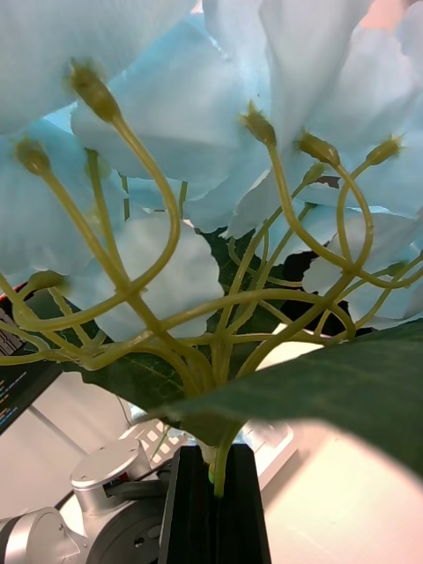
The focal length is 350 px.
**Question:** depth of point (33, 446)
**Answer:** 203 cm.

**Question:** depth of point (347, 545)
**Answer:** 40 cm.

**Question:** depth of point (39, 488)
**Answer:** 207 cm.

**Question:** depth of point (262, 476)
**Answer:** 51 cm.

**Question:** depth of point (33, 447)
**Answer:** 203 cm.

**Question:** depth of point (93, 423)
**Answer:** 210 cm.

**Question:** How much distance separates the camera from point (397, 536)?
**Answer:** 38 cm.

